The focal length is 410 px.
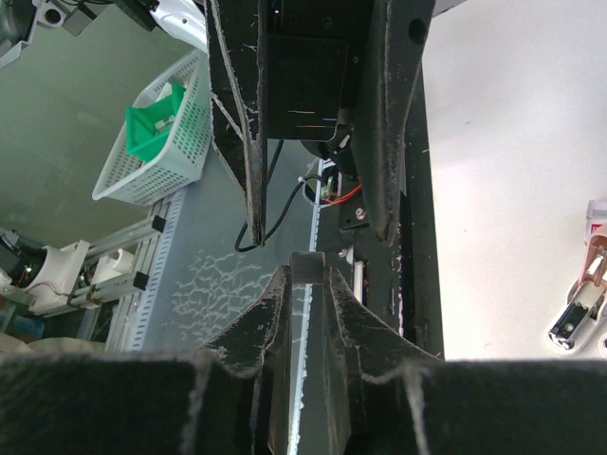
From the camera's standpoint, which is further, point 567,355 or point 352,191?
point 352,191

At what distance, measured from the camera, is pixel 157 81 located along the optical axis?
950mm

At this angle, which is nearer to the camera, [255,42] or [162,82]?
[255,42]

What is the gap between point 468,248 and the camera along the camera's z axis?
1.335 feet

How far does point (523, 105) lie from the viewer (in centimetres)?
44.3

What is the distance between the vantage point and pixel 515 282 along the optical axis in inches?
14.31

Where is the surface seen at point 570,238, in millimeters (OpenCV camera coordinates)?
(236, 10, 351)

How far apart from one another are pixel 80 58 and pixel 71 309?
747mm

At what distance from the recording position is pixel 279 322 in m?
0.094

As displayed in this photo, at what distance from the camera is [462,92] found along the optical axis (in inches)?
19.94

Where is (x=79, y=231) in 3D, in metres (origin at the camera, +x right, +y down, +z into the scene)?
(-1.007, 0.019, 1.849)

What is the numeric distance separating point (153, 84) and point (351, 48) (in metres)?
0.899

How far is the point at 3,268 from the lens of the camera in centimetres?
86.9

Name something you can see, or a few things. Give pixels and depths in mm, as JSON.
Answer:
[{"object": "pink plastic stapler", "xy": [593, 282], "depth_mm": 305}]

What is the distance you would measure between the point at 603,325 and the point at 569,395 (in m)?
0.354

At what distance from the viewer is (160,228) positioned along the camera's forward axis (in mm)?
815

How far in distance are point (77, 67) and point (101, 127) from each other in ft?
0.739

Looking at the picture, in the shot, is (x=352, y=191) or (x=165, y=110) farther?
(x=165, y=110)
